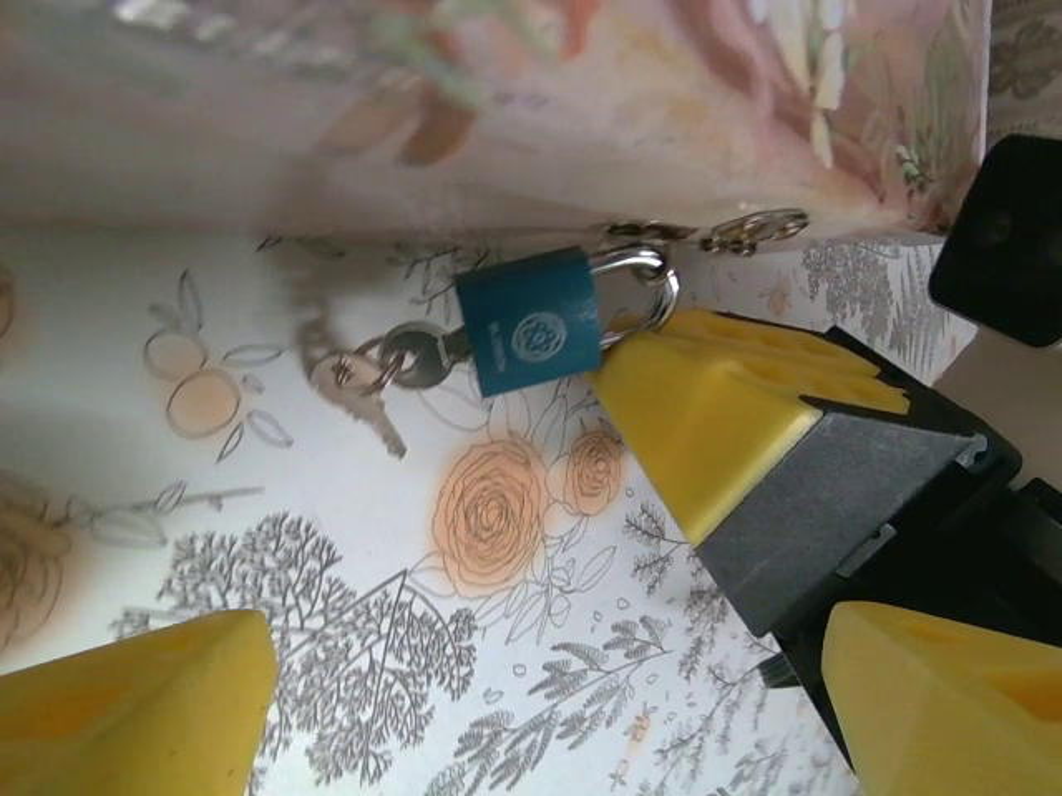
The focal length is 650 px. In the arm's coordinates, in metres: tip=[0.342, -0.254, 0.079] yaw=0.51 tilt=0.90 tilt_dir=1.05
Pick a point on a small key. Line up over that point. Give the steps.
Small key: pixel (433, 349)
Going straight down, the gripper lands at: (331, 558)
Error right in the picture ~ 0.027 m
Error up in the picture ~ 0.044 m
Picture right, in the arm's axes = (cos(yaw), sin(yaw)) = (cos(0.51), sin(0.51)) = (0.873, 0.488)
Picture up, in the arm's axes = (-sin(yaw), cos(yaw)) = (-0.488, 0.873)
Move = error right * picture right + error up * picture up = 0.027 * (0.873, 0.488) + 0.044 * (-0.488, 0.873) = (0.002, 0.052) m
Goal = tip + move = (0.342, -0.254) + (0.002, 0.052) = (0.344, -0.202) m
Distance to move = sqrt(0.002**2 + 0.052**2) = 0.052 m
Lined up already (within 0.02 m)? 0.052 >= 0.02, so no
